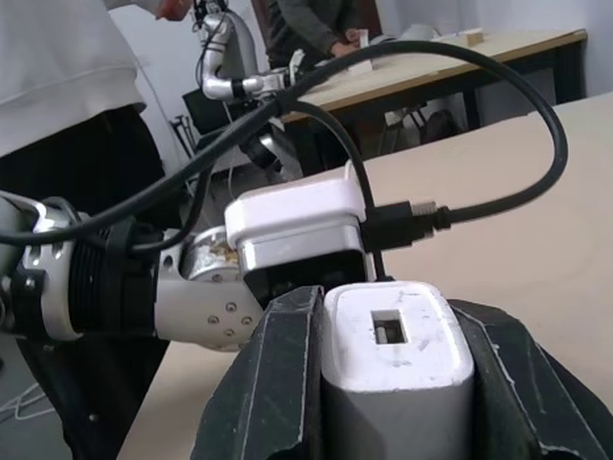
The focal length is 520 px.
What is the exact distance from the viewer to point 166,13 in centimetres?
99.5

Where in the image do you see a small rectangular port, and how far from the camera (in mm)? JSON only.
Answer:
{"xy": [390, 328], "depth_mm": 84}

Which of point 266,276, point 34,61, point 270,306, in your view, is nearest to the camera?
point 270,306

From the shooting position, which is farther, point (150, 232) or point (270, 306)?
point (150, 232)

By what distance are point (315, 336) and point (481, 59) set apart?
0.198 meters

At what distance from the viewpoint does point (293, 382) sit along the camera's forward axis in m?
0.064

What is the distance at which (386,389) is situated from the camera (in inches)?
2.72

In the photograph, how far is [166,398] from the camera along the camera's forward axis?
0.330 m

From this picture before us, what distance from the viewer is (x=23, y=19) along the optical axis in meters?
0.805

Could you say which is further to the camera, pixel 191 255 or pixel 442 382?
pixel 191 255

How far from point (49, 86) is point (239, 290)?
2.355ft

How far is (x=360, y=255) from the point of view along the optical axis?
180 mm

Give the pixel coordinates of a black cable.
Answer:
(517,78)

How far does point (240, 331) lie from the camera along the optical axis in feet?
0.883

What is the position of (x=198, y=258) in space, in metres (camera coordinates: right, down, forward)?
(-0.055, 0.015, 0.270)

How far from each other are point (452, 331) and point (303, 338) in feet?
0.078

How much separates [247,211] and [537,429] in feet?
0.447

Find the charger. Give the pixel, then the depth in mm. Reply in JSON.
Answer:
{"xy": [398, 400], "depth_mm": 69}

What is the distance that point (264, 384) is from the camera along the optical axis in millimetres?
64

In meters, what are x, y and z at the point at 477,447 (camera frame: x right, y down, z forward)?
(0.024, 0.031, 0.070)
